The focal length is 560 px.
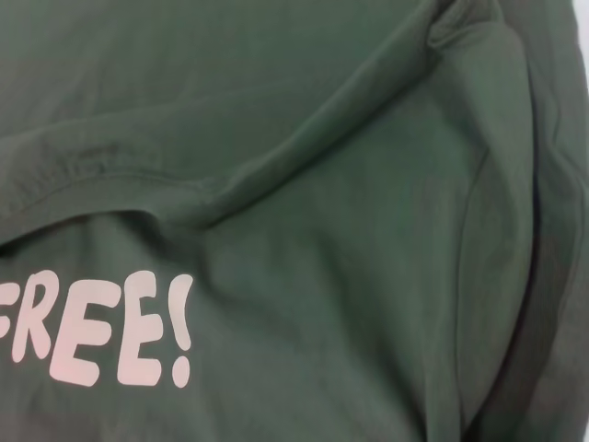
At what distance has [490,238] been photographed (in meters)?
0.21

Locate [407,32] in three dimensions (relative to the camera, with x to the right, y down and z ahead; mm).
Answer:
(49, -87, 256)

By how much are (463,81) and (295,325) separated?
4.95 inches

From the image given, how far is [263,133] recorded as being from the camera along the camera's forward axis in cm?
28.1

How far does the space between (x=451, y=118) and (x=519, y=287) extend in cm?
7.7

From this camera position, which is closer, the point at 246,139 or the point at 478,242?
the point at 478,242

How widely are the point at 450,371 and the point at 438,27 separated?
150 millimetres

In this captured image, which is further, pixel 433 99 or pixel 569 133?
pixel 433 99

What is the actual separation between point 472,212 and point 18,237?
0.27m

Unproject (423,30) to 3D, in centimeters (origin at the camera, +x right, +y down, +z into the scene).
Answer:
(5.6, -8.7, 25.3)

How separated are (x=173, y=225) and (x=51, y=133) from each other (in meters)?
0.13

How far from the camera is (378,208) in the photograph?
23.8 cm

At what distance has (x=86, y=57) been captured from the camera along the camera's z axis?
371 mm

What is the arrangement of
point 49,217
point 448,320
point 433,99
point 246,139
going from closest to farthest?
point 448,320, point 433,99, point 246,139, point 49,217

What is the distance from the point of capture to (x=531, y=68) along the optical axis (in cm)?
22.8

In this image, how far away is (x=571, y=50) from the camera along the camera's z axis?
224 mm

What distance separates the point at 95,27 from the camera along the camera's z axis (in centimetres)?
37.7

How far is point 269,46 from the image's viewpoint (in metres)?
0.30

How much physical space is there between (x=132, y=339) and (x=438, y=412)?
0.496ft

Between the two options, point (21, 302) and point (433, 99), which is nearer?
point (433, 99)

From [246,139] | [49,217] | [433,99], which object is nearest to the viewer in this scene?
[433,99]

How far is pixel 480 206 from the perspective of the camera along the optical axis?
0.22 meters

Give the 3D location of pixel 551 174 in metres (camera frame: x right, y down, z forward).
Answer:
(0.095, -0.018, 0.211)
